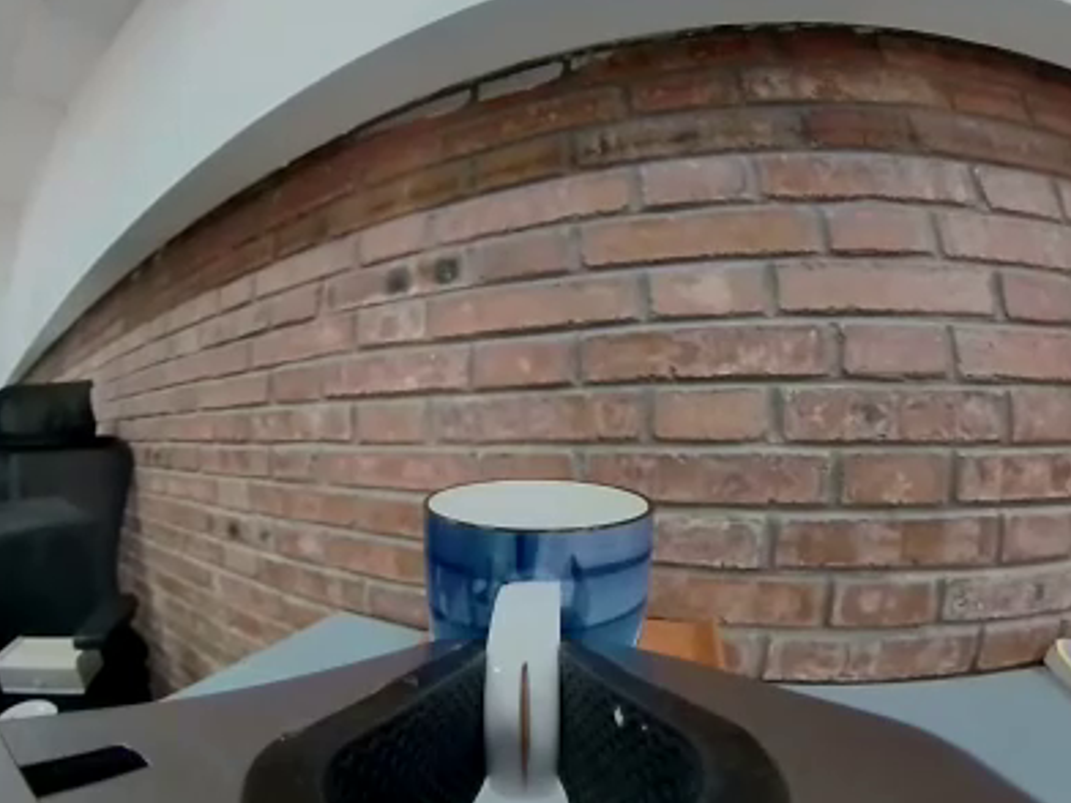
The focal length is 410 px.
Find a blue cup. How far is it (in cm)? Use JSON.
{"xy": [580, 536], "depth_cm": 11.3}
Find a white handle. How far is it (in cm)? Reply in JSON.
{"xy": [520, 703], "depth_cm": 9.2}
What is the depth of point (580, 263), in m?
0.397
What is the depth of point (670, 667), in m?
0.091
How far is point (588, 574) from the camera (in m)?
0.113
